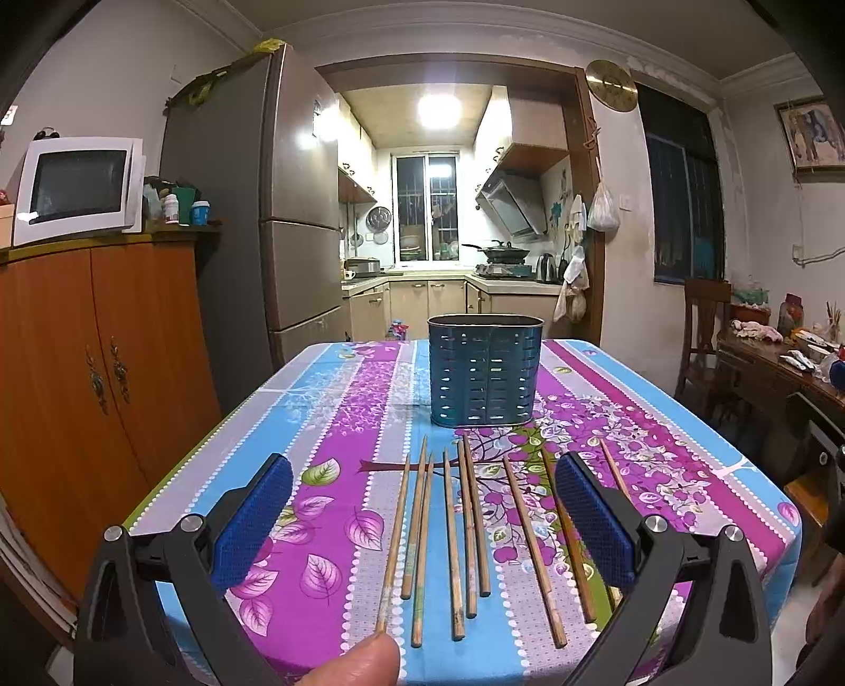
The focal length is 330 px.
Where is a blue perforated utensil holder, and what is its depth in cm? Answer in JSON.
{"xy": [485, 370], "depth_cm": 40.6}
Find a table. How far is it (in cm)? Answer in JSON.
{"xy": [686, 454], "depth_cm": 31.1}
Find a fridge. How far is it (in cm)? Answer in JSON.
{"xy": [274, 211], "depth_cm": 84.5}
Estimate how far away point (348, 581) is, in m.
0.206
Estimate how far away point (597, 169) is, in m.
1.291
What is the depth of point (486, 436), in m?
0.409
